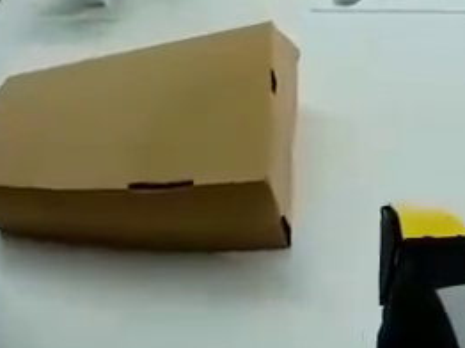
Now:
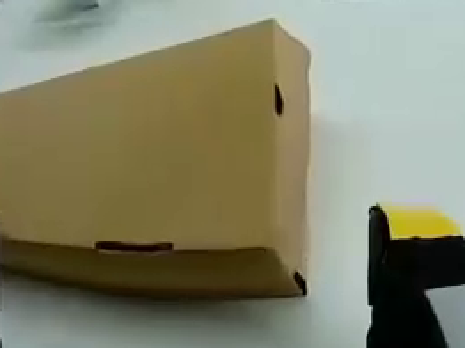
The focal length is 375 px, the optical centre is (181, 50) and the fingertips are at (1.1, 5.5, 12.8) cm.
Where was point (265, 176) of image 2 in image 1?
[263, 136]
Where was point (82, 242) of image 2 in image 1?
[105, 186]
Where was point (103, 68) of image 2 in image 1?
[114, 56]
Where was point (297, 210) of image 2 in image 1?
[285, 172]
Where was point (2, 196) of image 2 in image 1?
[18, 161]
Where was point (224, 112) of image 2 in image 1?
[231, 90]
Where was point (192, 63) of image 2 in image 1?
[197, 54]
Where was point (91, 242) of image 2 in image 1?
[121, 186]
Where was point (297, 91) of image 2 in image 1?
[288, 78]
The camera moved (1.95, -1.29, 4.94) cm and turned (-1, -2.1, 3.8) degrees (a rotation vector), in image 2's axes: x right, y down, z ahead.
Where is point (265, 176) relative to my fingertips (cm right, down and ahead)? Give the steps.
Match in image 1: (263, 136)
Lens distortion: too large to triangulate
Depth ≈ 14.3 cm
Right of the camera ≈ 3.4 cm
Down from the camera ≈ 5.1 cm
From the fingertips = (right, down, depth) − fingertips = (3.4, 5.1, 14.3) − (1.1, 5.5, 12.8) = (2.3, -0.4, 1.5) cm
Would closing now pinch that exact spot? no
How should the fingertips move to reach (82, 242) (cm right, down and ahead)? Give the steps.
Match in image 1: (105, 186)
Lens distortion: too large to triangulate
Depth ≈ 15.3 cm
Right of the camera ≈ -4.6 cm
Down from the camera ≈ 8.9 cm
From the fingertips = (right, down, depth) − fingertips = (-4.6, 8.9, 15.3) − (1.1, 5.5, 12.8) = (-5.7, 3.4, 2.5) cm
Would closing now pinch that exact spot? no
